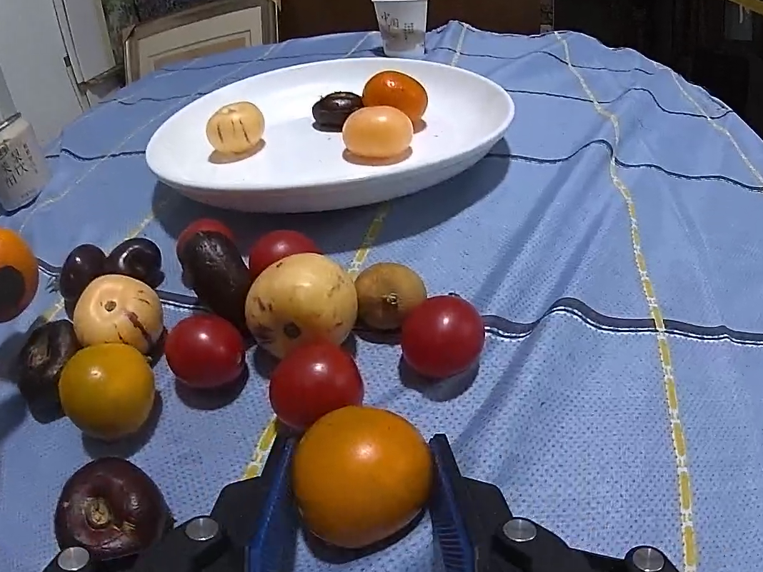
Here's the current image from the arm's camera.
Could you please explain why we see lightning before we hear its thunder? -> Light travels through air much faster than sound does, so the flash reaches us first.
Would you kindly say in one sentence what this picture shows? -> It shows a gripper holding a round orange fruit or vegetable above a blue tablecloth, with other colourful produce nearby and a white plate behind.
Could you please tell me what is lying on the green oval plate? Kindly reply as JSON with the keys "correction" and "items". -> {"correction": "The oval plate is white, not green.", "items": ["pale yellow round item with dark streaks", "dark purple-brown item", "orange-red round item", "light orange round item"]}
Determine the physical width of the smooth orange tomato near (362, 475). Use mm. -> 37
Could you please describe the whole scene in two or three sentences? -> A table covered with a blue cloth holds a scattered group of small, rounded produce in red, orange, pale yellow and dark purple-brown, and a gripper at the bottom edge is closed around an orange one. Behind the group is a white oval plate with four more pieces on it. A paper cup and part of a framed item can be seen in the background.
